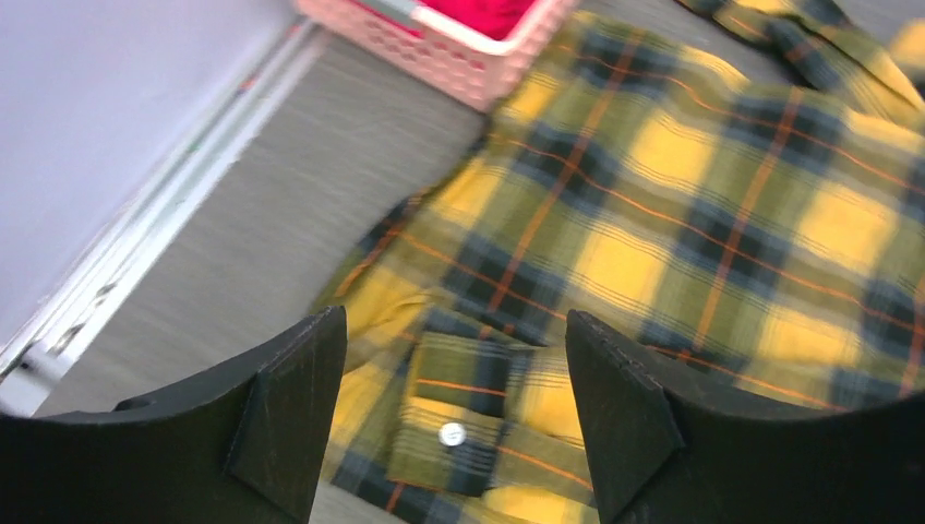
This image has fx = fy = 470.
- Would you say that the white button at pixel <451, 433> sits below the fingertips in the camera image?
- Yep.
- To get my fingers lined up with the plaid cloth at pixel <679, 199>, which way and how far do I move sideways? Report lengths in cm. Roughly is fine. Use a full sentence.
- To line the gripper up with the plaid cloth at pixel <679, 199>, it needs to move 16 cm right.
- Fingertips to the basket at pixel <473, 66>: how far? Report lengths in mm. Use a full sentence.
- Measured from the fingertips, the basket at pixel <473, 66> is 220 mm away.
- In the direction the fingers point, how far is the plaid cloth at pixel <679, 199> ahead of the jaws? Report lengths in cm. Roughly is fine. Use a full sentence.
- Measured along the approach axis, the fingertips are short of the plaid cloth at pixel <679, 199> by 17 cm.
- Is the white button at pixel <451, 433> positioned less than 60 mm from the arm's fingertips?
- nope
